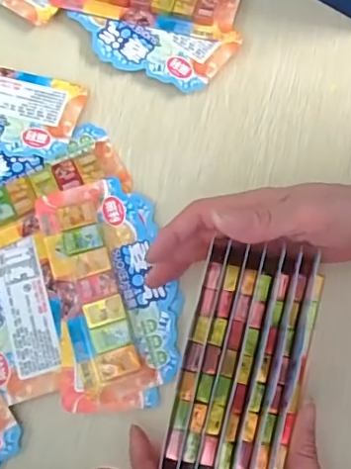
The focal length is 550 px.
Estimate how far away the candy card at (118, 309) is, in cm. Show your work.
Edge pixels: (99, 180), (130, 408)
Real span ~ 15.4 cm
Span in pixels = sqrt((130 - 99)**2 + (408 - 180)**2) = 230 px
Depth = focal length * real span / span in pixels = 550 * 15.4 / 230 = 36.8 cm
